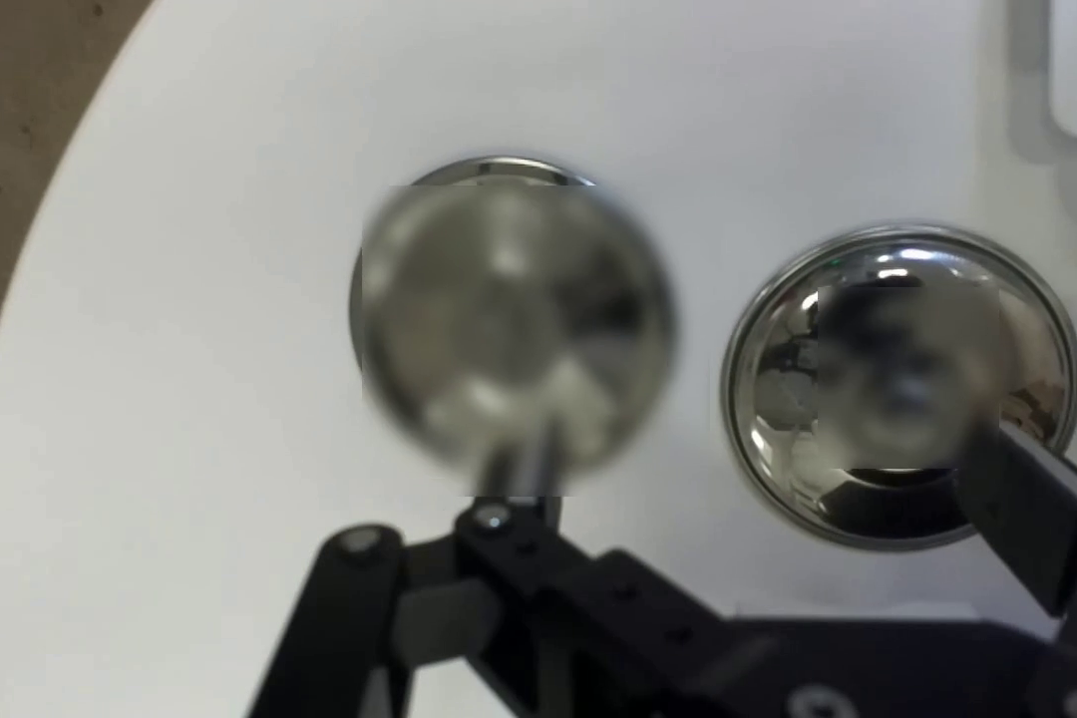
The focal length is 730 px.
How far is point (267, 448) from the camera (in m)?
0.252
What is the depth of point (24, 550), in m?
0.281
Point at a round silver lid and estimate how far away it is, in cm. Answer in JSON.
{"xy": [901, 342], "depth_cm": 20.5}
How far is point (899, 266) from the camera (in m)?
0.200
